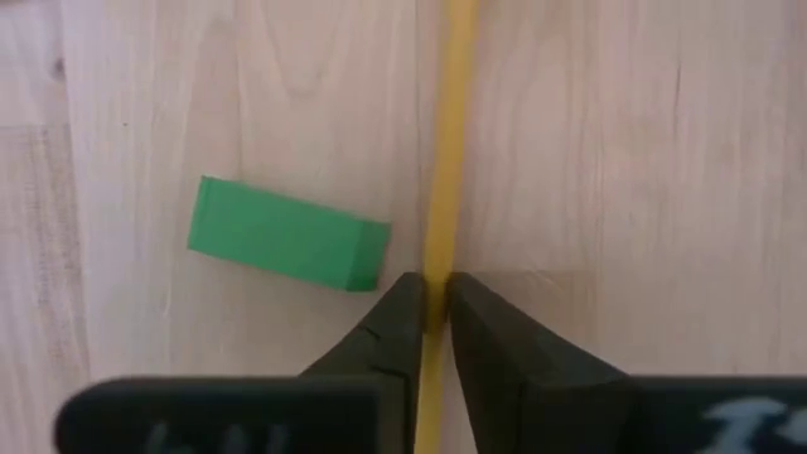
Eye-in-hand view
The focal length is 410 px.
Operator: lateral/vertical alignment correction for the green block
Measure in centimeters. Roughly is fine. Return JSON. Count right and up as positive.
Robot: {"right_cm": -3, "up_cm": 2}
